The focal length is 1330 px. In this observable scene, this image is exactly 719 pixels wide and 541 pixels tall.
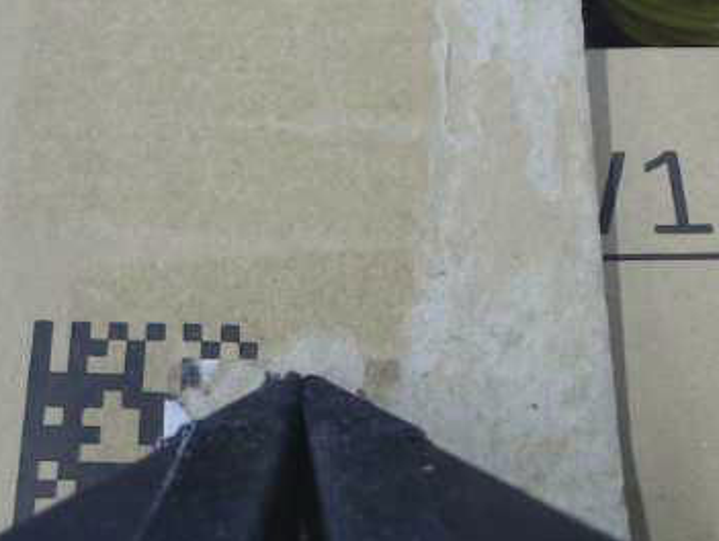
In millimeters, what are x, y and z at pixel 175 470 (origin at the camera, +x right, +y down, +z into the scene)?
(-17, 19, 123)

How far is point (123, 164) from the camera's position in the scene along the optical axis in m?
0.204

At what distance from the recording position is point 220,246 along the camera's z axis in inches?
7.77

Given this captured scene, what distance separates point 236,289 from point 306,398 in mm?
45

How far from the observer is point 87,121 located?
0.680 feet

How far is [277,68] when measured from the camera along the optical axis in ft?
0.702

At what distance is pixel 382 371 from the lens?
0.188 meters

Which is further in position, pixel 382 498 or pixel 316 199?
pixel 316 199

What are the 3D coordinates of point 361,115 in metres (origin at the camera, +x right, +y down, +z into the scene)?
(0.000, -0.024, 0.210)

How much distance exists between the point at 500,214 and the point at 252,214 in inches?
1.47

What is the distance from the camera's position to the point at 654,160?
0.211m

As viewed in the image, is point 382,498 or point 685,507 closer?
point 382,498

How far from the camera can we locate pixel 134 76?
212mm

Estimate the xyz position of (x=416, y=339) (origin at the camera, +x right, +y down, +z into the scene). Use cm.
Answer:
(0.8, 1.0, 19.1)

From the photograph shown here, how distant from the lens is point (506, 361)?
190 mm

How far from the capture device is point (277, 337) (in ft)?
0.625

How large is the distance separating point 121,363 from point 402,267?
4.3 cm

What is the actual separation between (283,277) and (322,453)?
7.0cm

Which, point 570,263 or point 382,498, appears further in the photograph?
point 570,263

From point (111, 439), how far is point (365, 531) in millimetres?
83
